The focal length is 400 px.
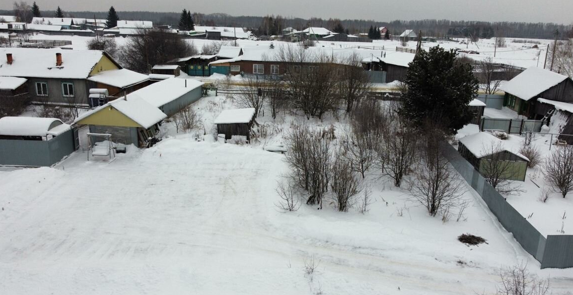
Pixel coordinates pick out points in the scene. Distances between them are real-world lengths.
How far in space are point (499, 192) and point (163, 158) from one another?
52.5ft

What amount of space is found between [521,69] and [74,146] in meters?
51.5

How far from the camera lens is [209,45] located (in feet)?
218

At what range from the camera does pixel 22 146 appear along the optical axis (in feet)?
61.1

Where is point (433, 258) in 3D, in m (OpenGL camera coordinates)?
(4.58, -3.46, -12.48)

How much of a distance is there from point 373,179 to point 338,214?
397 cm

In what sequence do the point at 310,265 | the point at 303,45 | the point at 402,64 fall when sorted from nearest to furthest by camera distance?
the point at 310,265, the point at 402,64, the point at 303,45

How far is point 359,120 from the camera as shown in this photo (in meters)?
21.4

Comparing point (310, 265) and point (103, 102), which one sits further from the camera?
point (103, 102)

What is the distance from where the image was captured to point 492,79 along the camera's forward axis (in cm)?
4517

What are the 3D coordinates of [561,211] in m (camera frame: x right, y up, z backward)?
(11.25, -2.62, -16.56)

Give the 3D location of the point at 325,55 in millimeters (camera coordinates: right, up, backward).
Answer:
(3347, 7849, -34098)

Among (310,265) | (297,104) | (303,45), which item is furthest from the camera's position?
(303,45)

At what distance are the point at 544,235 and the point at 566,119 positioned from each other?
1519 centimetres

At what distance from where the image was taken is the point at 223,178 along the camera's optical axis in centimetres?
1825

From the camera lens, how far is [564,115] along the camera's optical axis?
2616 cm

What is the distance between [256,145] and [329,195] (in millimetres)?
7096

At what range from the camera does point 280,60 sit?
40881mm

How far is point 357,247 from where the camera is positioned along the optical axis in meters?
13.0

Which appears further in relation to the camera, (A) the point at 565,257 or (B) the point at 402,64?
(B) the point at 402,64

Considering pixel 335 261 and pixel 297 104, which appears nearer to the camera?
pixel 335 261

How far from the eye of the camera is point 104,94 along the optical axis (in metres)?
29.2

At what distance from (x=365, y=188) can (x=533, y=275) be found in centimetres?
652
